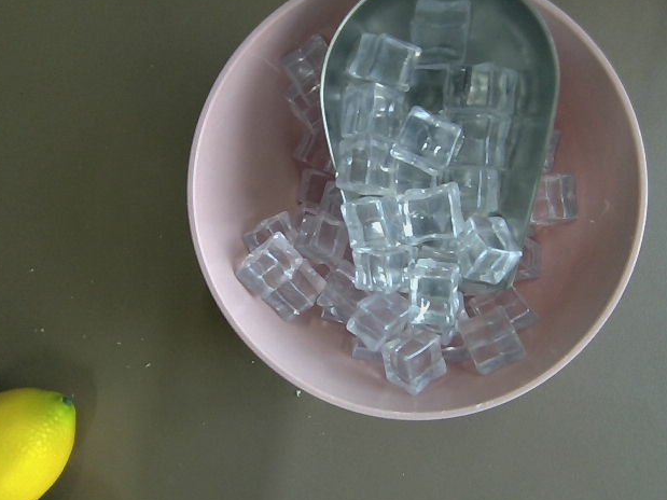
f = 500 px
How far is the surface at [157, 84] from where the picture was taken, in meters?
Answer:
I'd estimate 0.319 meters.
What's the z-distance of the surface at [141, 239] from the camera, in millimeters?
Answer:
323 millimeters or so.
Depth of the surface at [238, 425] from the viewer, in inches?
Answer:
12.8 inches from the camera.
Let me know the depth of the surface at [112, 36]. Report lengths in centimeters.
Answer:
It's 31.9 centimeters away.
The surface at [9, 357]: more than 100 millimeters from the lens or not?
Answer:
yes
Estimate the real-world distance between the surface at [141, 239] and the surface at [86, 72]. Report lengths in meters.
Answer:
About 0.114 meters apart.
